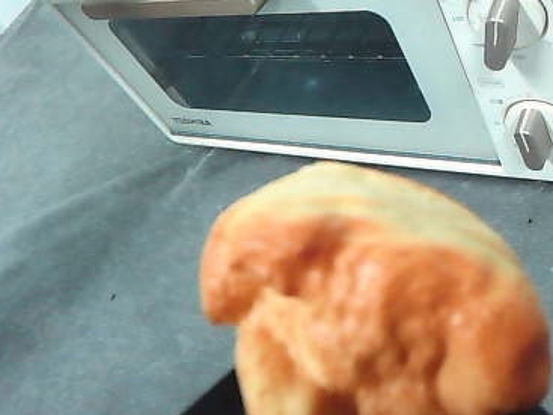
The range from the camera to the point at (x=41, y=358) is 54.0 centimeters.
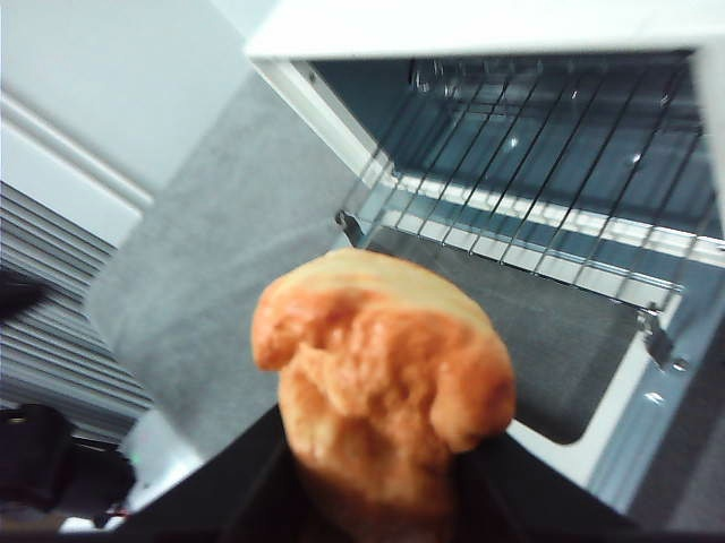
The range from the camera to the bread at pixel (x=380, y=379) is 7.8 centimeters.
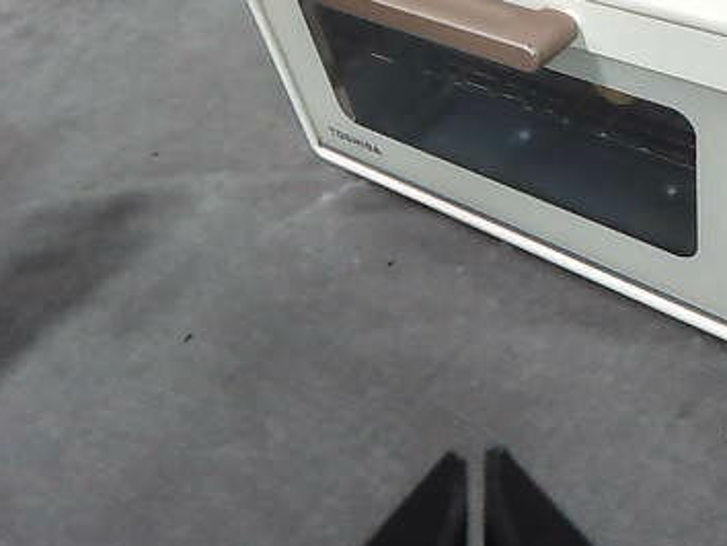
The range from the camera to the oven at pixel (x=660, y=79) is 33.0 centimeters.
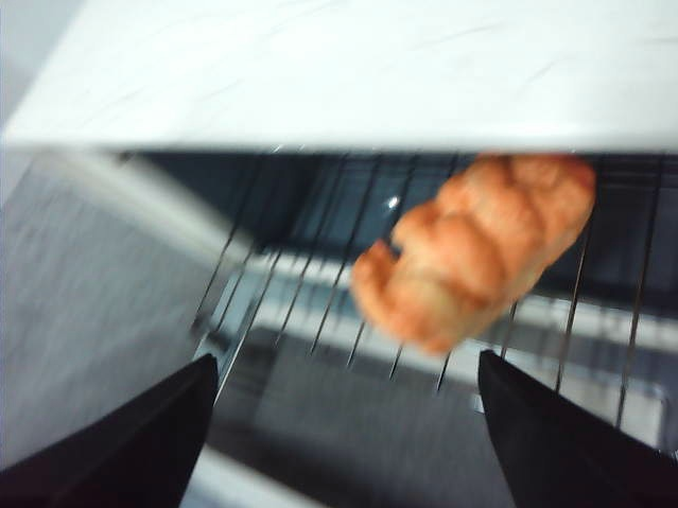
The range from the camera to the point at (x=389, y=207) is 32.8 centimeters.
